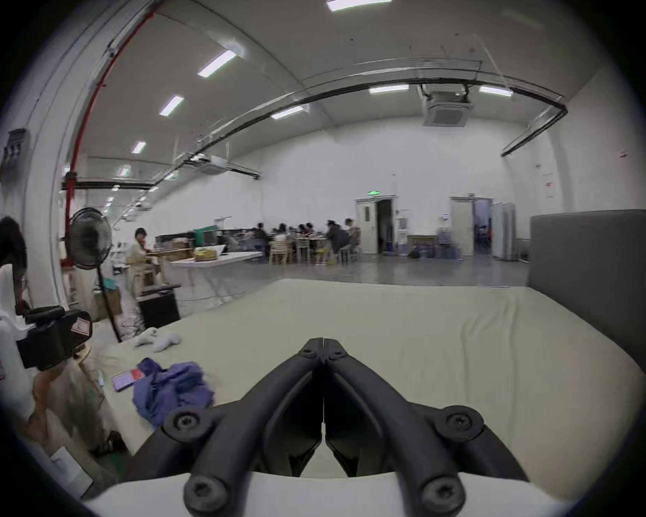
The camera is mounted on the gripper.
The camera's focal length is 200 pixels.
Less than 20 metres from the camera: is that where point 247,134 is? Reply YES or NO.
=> YES
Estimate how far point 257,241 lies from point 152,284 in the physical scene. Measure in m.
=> Looks like 3.6 metres.
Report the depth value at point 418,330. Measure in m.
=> That's 0.7 metres.
